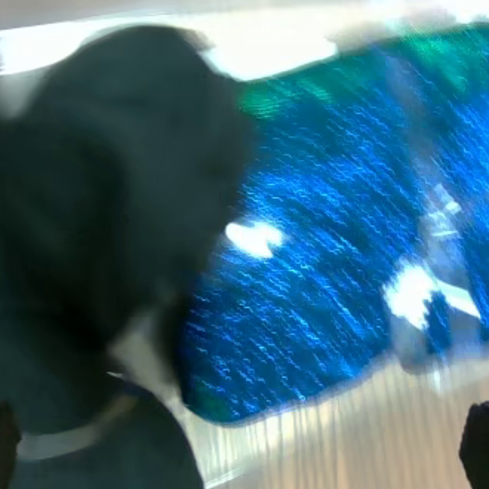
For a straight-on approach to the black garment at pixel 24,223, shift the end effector 8 centimetres left and 1 centimetre up.
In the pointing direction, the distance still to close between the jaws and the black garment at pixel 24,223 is 9 centimetres.
